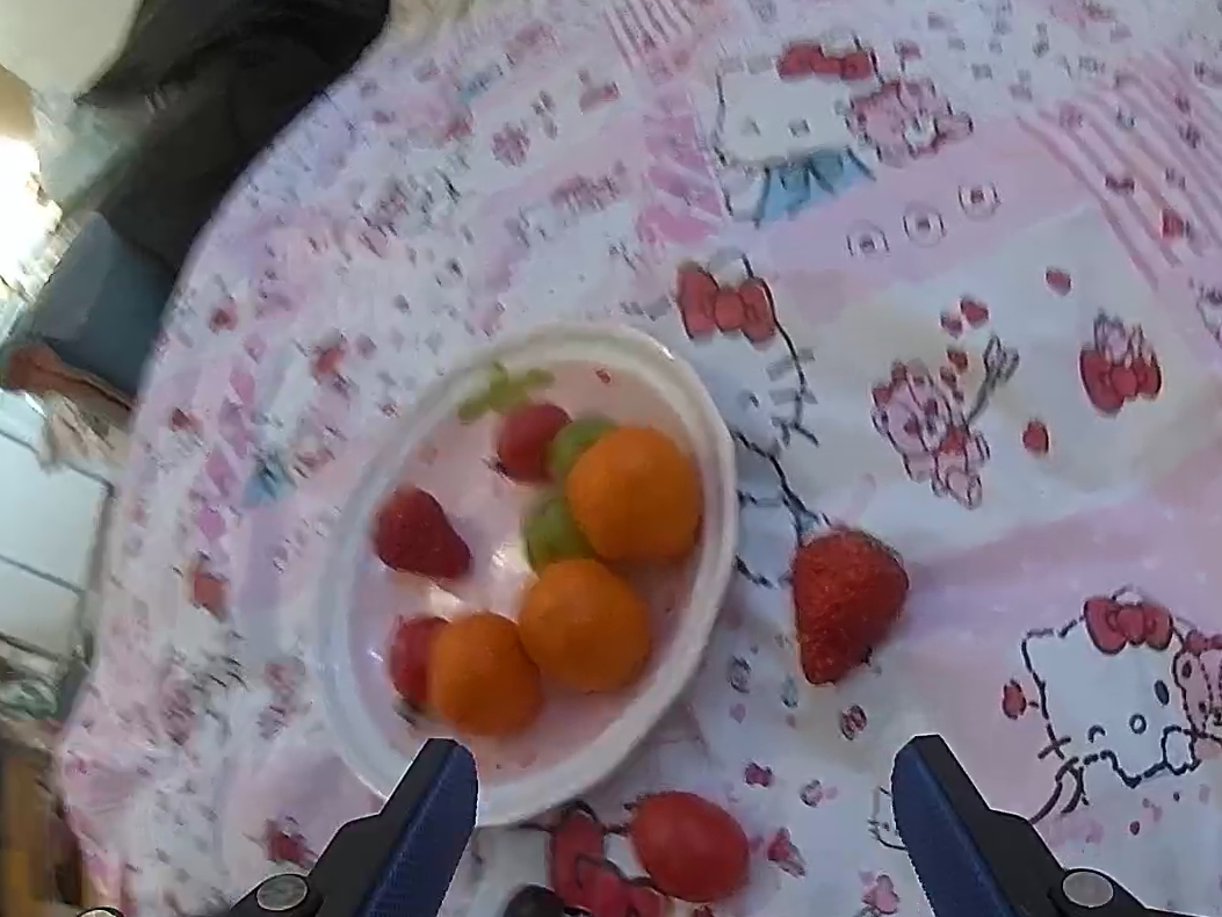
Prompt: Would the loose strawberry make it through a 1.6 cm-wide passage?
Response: nope

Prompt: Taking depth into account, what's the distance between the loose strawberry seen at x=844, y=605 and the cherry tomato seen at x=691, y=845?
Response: approximately 7.5 cm

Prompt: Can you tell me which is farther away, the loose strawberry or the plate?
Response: the plate

